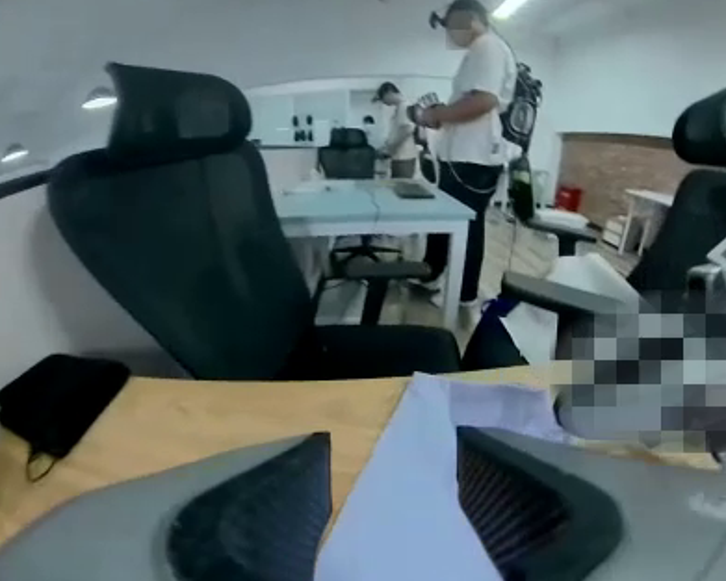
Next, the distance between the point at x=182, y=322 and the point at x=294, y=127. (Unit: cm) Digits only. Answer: 491.8
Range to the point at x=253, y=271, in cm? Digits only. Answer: 58.0
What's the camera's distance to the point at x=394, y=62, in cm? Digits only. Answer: 353.3
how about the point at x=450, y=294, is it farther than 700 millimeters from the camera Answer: yep
